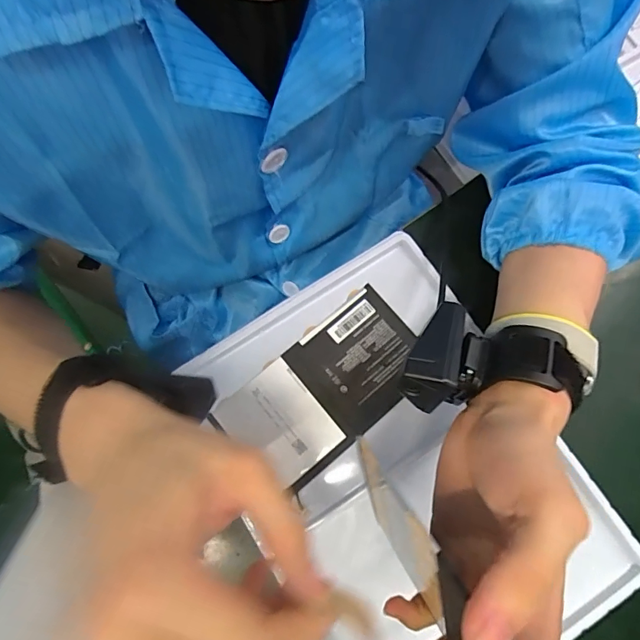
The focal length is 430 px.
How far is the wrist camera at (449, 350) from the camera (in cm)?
25.8
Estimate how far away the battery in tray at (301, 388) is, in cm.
35.1
